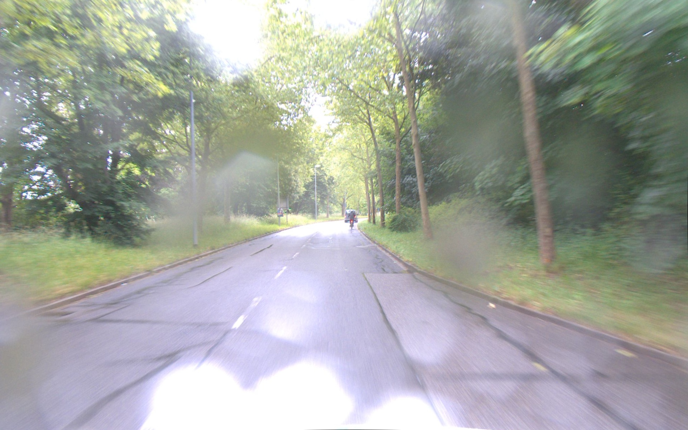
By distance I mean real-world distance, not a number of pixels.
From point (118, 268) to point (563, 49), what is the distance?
1216 cm

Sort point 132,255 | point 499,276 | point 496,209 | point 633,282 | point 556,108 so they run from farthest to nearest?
point 496,209 → point 132,255 → point 556,108 → point 499,276 → point 633,282

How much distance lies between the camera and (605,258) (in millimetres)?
10689

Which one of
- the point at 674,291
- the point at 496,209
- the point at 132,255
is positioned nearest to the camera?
the point at 674,291

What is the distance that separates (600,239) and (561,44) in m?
8.33

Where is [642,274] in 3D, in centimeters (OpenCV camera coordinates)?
(493, 101, 974)

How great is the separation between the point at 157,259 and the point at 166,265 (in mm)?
1041

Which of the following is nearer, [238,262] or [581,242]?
[581,242]

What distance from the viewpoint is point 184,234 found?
30.8 meters

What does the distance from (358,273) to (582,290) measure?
6.88 metres

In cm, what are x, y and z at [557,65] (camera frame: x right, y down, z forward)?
(223, -149, 621)

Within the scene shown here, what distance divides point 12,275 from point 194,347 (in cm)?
793

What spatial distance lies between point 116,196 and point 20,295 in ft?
42.4

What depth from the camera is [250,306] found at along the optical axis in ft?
32.3

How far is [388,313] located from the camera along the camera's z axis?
9.25m

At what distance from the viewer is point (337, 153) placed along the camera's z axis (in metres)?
65.6

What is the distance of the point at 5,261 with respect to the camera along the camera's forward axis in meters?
13.7

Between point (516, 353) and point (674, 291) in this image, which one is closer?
point (516, 353)

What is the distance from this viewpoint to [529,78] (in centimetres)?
1098

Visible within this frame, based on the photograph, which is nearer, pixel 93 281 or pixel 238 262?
pixel 93 281

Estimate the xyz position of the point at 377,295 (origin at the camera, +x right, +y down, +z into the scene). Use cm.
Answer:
(54, 155, 1123)

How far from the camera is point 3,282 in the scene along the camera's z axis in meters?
11.8

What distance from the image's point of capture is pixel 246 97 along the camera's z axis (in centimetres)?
3170
